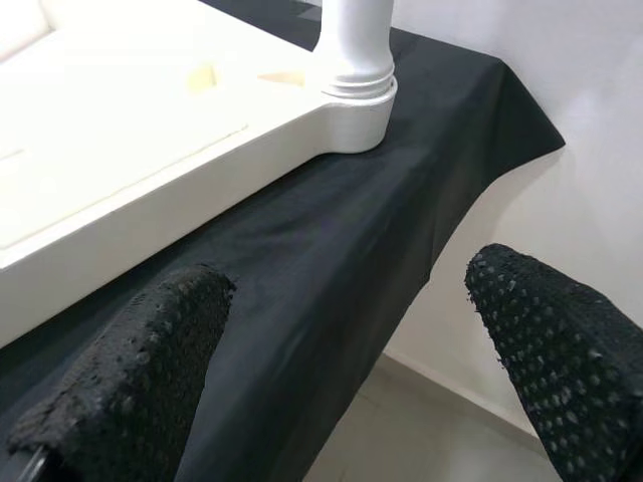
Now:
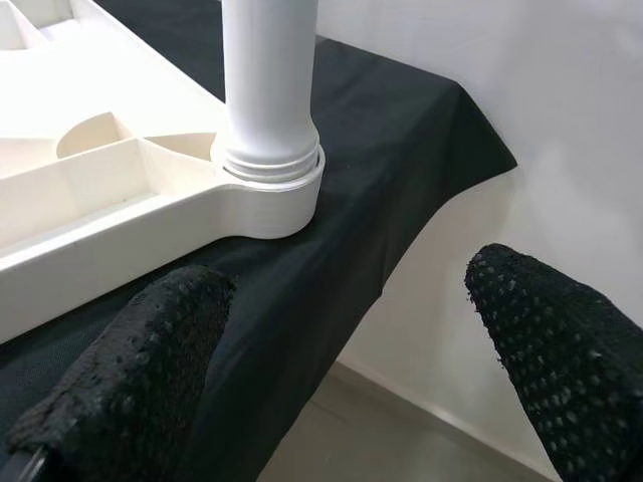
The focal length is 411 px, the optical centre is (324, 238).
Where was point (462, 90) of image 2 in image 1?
[507, 68]
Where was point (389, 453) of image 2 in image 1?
[424, 440]
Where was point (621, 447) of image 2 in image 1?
on the gripper
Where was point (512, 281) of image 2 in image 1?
on the gripper
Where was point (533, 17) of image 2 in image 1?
out of view
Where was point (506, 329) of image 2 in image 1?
on the gripper
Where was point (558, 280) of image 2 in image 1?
on the gripper
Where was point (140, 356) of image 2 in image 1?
on the gripper
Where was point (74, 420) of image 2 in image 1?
on the gripper
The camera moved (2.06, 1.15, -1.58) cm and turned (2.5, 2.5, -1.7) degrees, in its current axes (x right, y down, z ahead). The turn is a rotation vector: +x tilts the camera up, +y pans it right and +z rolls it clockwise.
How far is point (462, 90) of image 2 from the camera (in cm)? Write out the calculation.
Same point in image 1: (507, 68)
Lens distortion: small
Without the rotation = (507, 68) rotated by (-2.5, -2.5, 1.7) degrees = (488, 97)
Shift in x = 488 − 462 = 26 px
Pixels from centre = 488 − 324 = 164 px
Depth = (focal length × move right − pixels from centre × move ahead) ÷ shift = (411 × 2.06 − 164 × (-1.58)) ÷ 26 = (846.66 − (-259.12)) ÷ 26 = 1105.78 ÷ 26 = 42.5 cm
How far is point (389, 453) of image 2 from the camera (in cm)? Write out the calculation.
Same point in image 1: (424, 440)
Lens distortion: small
Without the rotation = (424, 440) rotated by (-2.5, -2.5, 1.7) degrees = (401, 463)
Shift in x = 401 − 389 = 12 px
Pixels from centre = 401 − 324 = 77 px
Depth = (focal length × move right − pixels from centre × move ahead) ÷ shift = (411 × 2.06 − 77 × (-1.58)) ÷ 12 = (846.66 − (-121.66)) ÷ 12 = 968.32 ÷ 12 = 80.7 cm
